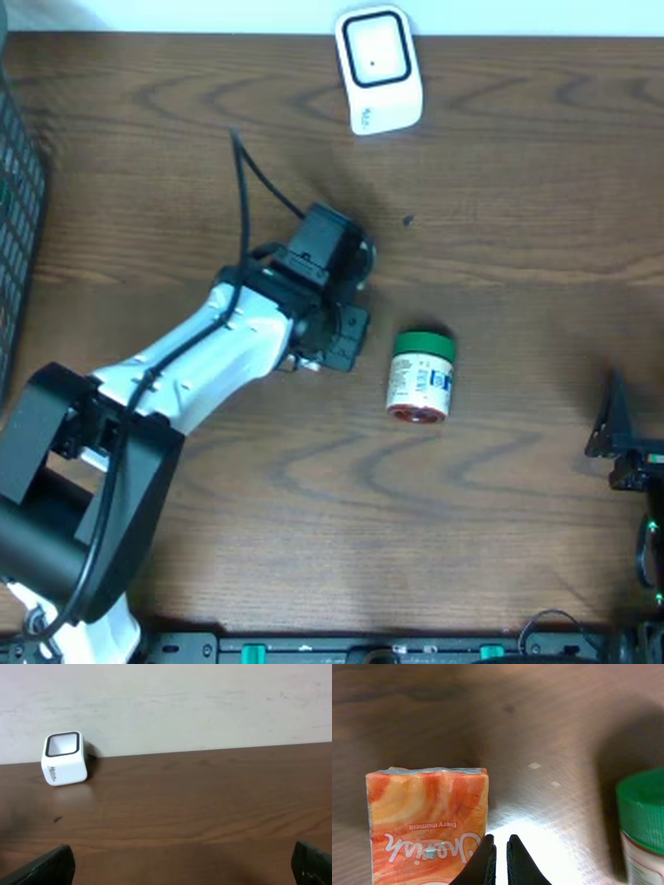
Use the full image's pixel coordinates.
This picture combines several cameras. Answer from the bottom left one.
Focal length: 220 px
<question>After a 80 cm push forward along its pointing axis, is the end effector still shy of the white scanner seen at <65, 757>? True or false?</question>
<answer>False.</answer>
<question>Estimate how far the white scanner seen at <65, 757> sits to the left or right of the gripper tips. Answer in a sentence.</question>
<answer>The sideways correction needed to align the end effector with the white scanner seen at <65, 757> is 24.6 cm to the left.</answer>
